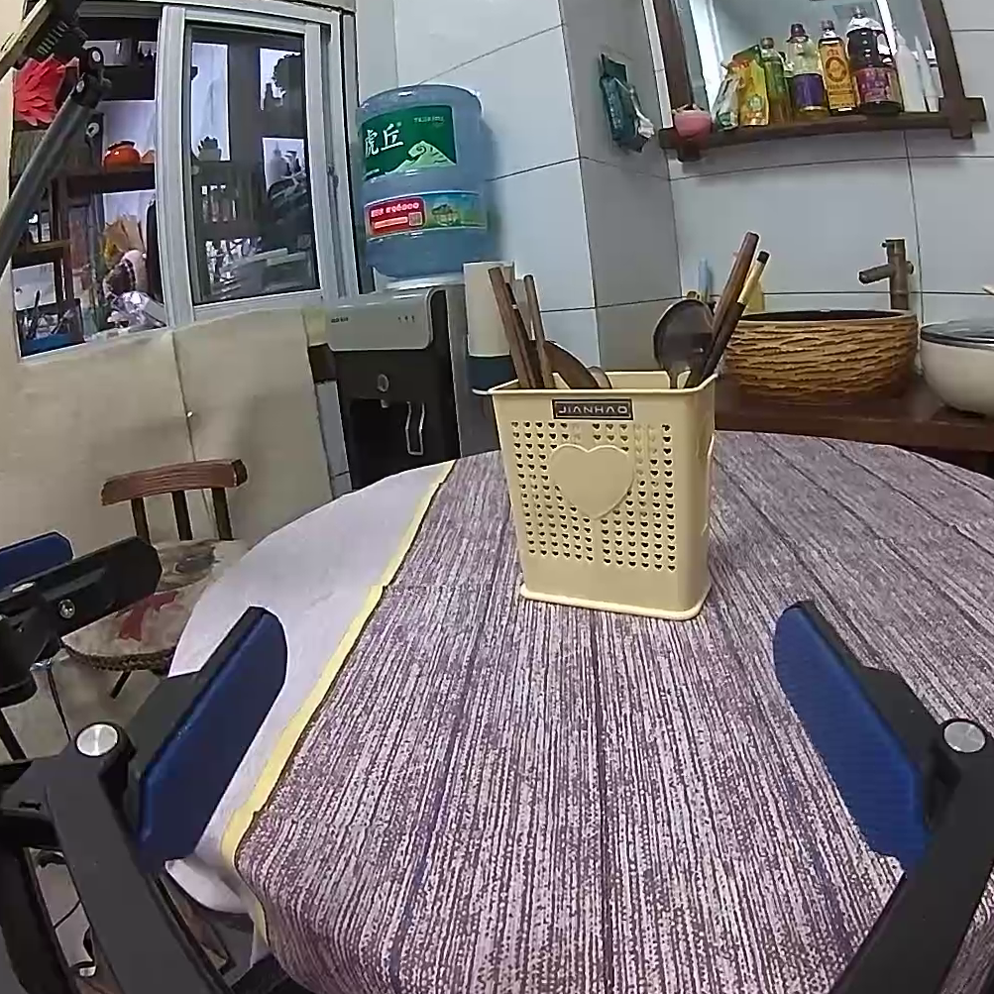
the cream perforated plastic utensil caddy seen at x=606, y=472 width: 13.3 cm
the purple striped cloth seen at x=573, y=838 vs the pot seen at x=980, y=365 closest: the purple striped cloth
the cream perforated plastic utensil caddy seen at x=606, y=472 camera range: 37.7 cm
